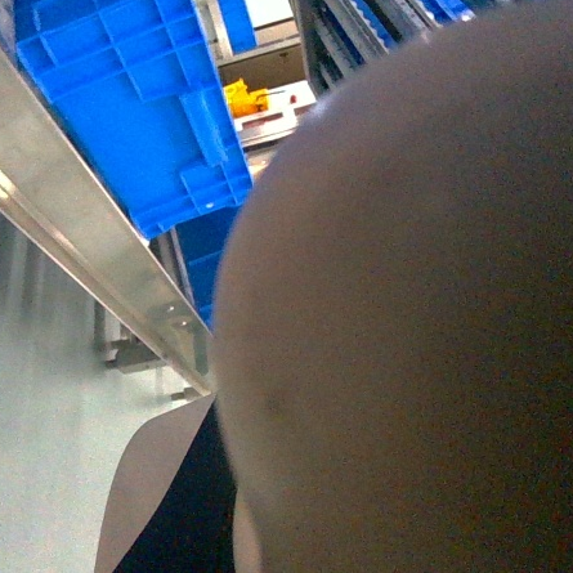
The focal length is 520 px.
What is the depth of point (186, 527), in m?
0.084
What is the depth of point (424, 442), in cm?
5.6
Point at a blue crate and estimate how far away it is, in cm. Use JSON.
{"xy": [115, 52], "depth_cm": 44.7}
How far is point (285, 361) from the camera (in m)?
0.064
